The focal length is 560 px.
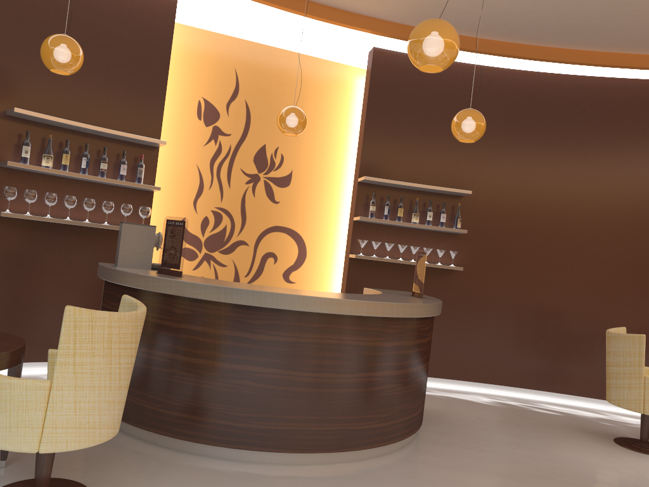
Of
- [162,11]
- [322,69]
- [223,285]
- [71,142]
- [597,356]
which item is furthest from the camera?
[322,69]

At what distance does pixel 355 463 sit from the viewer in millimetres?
3774

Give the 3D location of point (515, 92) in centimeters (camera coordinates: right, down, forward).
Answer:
(225, -177, 661)

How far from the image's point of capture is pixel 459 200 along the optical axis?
6572 millimetres

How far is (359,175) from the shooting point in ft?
21.0

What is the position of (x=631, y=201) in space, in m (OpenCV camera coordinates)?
(3.51, -0.48, 6.42)

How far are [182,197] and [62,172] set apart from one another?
1702 mm

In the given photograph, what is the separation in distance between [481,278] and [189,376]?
4.04 m

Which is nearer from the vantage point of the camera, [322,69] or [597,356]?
[597,356]

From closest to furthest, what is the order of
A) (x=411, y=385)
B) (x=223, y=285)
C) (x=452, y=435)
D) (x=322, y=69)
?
(x=223, y=285) → (x=411, y=385) → (x=452, y=435) → (x=322, y=69)

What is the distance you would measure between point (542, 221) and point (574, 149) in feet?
2.99

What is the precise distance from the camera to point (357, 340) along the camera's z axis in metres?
3.74

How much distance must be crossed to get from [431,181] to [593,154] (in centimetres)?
189

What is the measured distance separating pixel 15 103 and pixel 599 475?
555 cm

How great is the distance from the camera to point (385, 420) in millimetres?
3925

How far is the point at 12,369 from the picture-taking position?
3.08 m

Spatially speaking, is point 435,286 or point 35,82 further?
point 435,286

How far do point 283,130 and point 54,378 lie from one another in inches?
139

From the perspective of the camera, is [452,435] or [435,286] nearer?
[452,435]

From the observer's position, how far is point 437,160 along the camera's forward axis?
656 centimetres

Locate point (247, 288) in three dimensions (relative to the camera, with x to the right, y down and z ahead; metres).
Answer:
(-0.49, 0.29, 3.59)

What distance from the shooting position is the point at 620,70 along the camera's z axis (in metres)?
6.49

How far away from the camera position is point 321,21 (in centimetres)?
603
